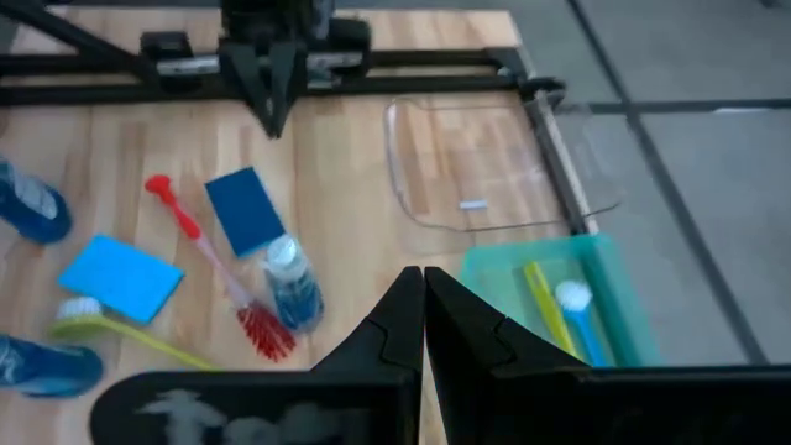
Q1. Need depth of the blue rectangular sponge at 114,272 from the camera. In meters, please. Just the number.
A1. 0.422

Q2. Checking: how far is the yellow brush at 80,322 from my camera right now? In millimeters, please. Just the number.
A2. 379

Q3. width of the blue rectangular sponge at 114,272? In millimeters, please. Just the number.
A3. 64

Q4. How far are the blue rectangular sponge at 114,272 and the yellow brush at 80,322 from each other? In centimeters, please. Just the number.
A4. 5.9

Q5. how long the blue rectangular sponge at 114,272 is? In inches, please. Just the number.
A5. 4.2

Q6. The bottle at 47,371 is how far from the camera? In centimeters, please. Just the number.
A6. 33.2

